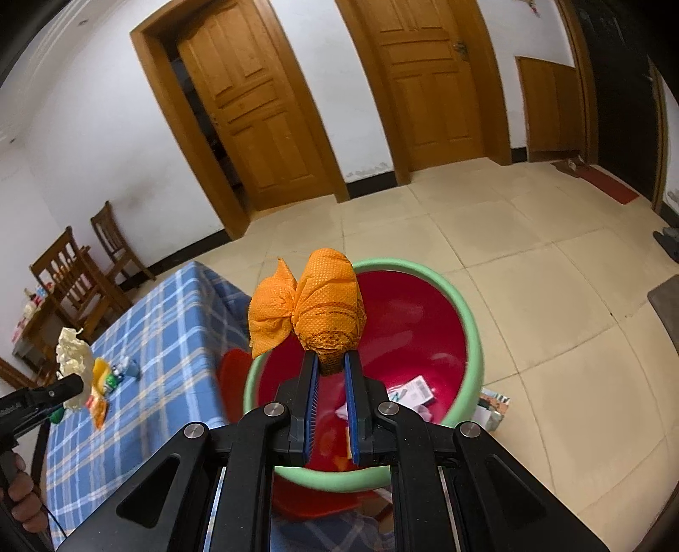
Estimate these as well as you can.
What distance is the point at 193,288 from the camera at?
15.5 in
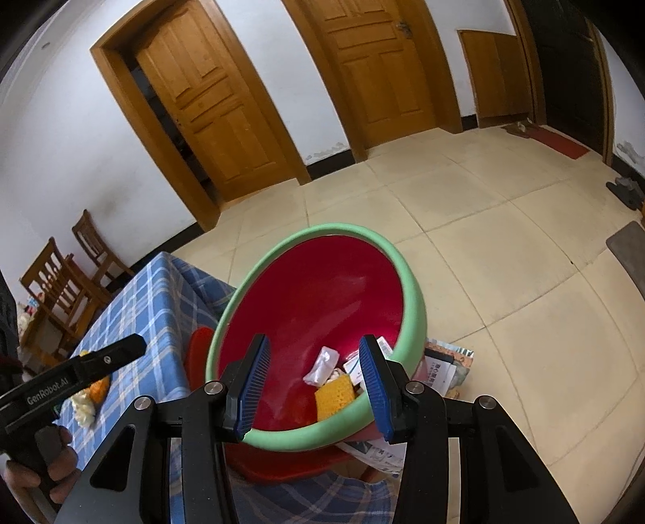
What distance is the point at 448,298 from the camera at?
29.1 in
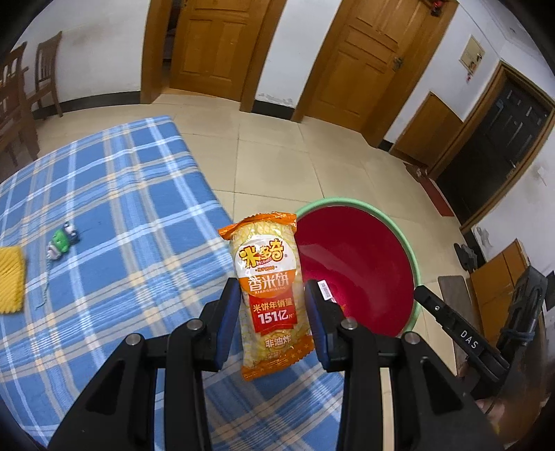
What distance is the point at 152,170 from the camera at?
9.2 in
